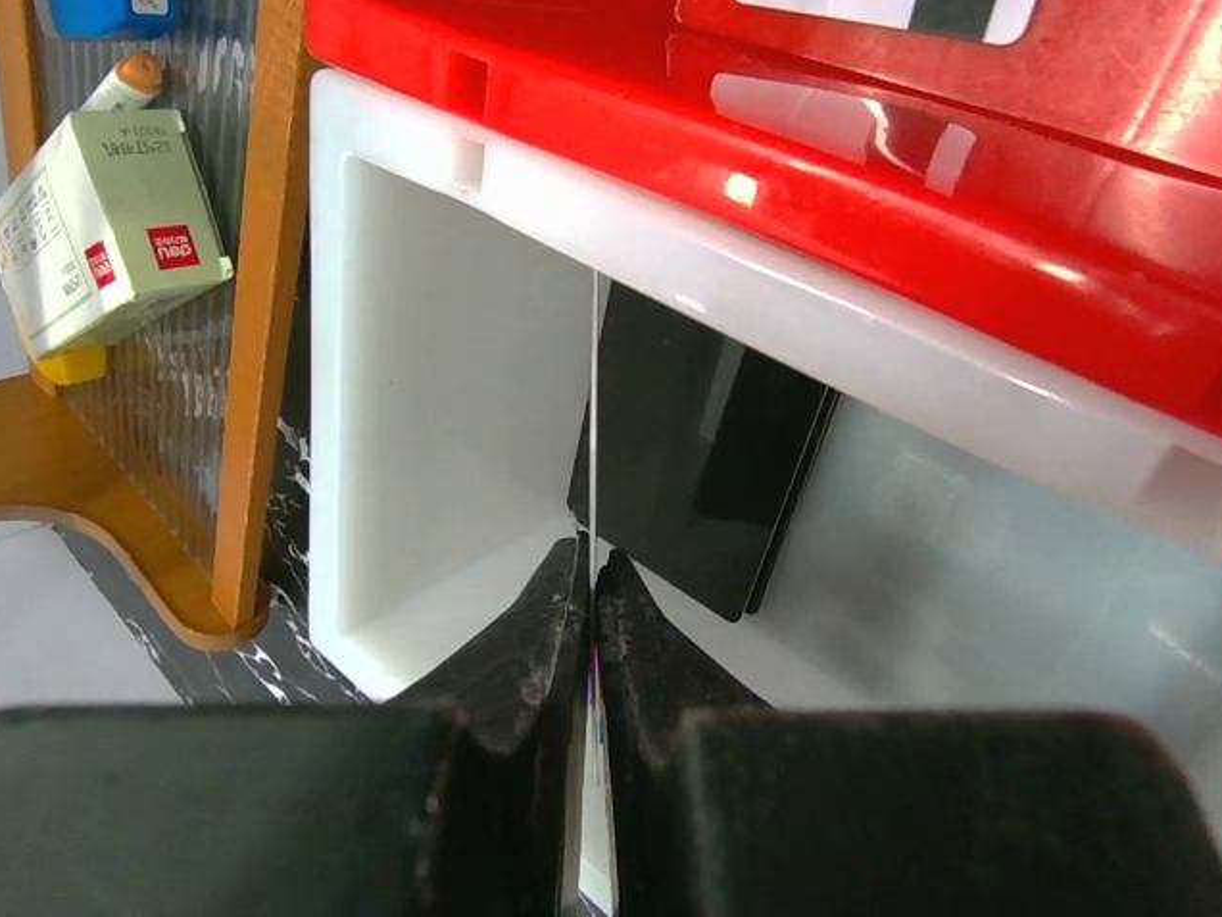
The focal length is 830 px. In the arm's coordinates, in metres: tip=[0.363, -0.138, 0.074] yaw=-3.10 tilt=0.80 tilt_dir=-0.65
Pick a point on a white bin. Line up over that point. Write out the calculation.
White bin: at (442, 379)
Going straight down, the gripper lands at: (736, 472)
Offset right in the picture ≈ -0.036 m
Offset up in the picture ≈ 0.028 m
Picture right, in the arm's axes = (cos(yaw), sin(yaw)) = (cos(-3.10), sin(-3.10)) = (-0.999, -0.042)
Picture up, in the arm's axes = (-sin(yaw), cos(yaw)) = (0.042, -0.999)
Move = offset right * picture right + offset up * picture up = -0.036 * (-0.999, -0.042) + 0.028 * (0.042, -0.999) = (0.037, -0.026) m
Goal = tip + move = (0.363, -0.138) + (0.037, -0.026) = (0.400, -0.164) m
Distance to move = sqrt(0.037^2 + (-0.026)^2) = 0.045 m
Lined up before moving (within 0.02 m)? 0.045 >= 0.02, so no
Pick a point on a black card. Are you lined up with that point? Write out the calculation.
Black card: at (700, 458)
Going straight down, the gripper lands at: (736, 472)
Offset right in the picture ≈ -0.010 m
Offset up in the picture ≈ 0.001 m
Picture right, in the arm's axes = (cos(yaw), sin(yaw)) = (cos(-3.10), sin(-3.10)) = (-0.999, -0.042)
Picture up, in the arm's axes = (-sin(yaw), cos(yaw)) = (0.042, -0.999)
Move = offset right * picture right + offset up * picture up = -0.010 * (-0.999, -0.042) + 0.001 * (0.042, -0.999) = (0.010, -0.001) m
Goal = tip + move = (0.363, -0.138) + (0.010, -0.001) = (0.373, -0.139) m
Distance to move = sqrt(0.010^2 + (-0.001)^2) = 0.010 m
Lined up (within 0.02 m)? 0.010 < 0.02, so yes
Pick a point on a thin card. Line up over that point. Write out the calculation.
Thin card: at (594, 420)
Going straight down, the gripper lands at: (736, 472)
Offset right in the picture ≈ -0.038 m
Offset up in the picture ≈ 0.006 m
Picture right, in the arm's axes = (cos(yaw), sin(yaw)) = (cos(-3.10), sin(-3.10)) = (-0.999, -0.042)
Picture up, in the arm's axes = (-sin(yaw), cos(yaw)) = (0.042, -0.999)
Move = offset right * picture right + offset up * picture up = -0.038 * (-0.999, -0.042) + 0.006 * (0.042, -0.999) = (0.038, -0.004) m
Goal = tip + move = (0.363, -0.138) + (0.038, -0.004) = (0.401, -0.142) m
Distance to move = sqrt(0.038^2 + (-0.004)^2) = 0.038 m
Lined up before moving (within 0.02 m)? 0.038 >= 0.02, so no
